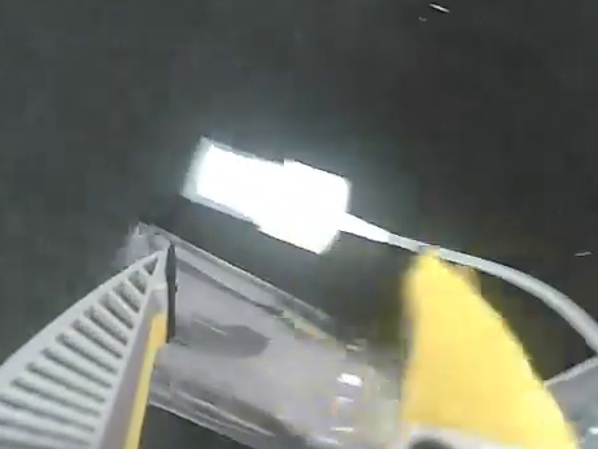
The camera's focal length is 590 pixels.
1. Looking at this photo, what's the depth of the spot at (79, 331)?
10.1 cm
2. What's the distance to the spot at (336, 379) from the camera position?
18.0 cm
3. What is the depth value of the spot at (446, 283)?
12.5 cm
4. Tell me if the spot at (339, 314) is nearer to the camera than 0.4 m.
Yes
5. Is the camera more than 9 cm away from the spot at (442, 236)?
Yes
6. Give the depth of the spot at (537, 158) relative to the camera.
18.3 cm
